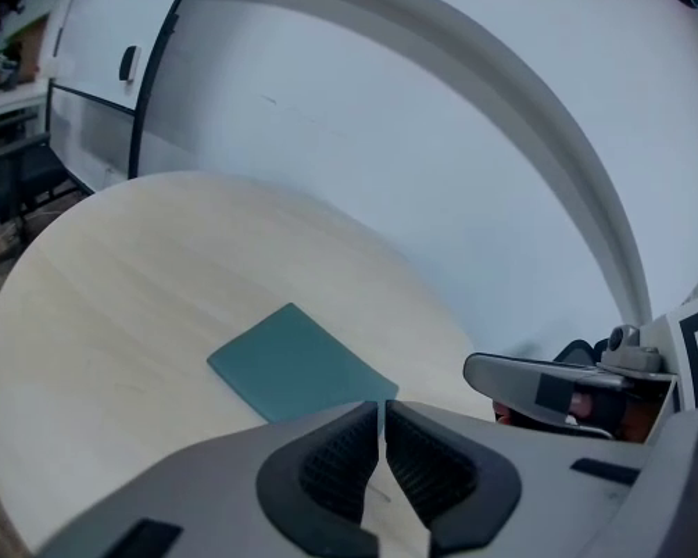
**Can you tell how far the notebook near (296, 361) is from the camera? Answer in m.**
0.281 metres

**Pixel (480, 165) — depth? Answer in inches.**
24.9 inches

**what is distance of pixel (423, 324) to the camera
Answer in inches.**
20.3 inches

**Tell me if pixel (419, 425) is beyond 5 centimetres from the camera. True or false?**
true

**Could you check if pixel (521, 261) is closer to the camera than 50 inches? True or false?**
true

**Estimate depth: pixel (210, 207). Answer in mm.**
464 millimetres

